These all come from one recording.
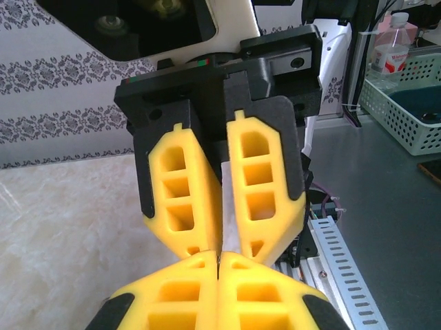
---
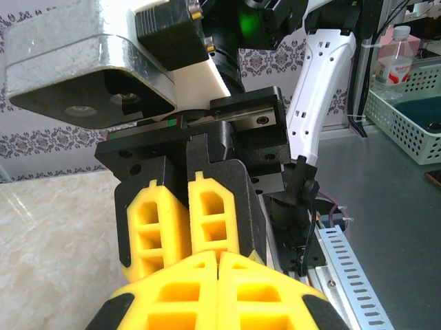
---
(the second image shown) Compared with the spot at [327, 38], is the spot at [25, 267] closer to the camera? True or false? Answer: false
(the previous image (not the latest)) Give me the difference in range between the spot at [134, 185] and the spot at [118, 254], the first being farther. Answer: About 13.3 cm.
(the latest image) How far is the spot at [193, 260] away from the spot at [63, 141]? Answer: Around 78.5 cm.
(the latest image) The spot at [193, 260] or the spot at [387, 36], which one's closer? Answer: The spot at [193, 260] is nearer.
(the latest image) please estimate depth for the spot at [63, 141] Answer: About 74.3 cm from the camera.
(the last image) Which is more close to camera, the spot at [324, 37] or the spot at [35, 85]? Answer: The nearer one is the spot at [35, 85].
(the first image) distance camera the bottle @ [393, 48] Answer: The bottle @ [393, 48] sits about 61.5 cm away.
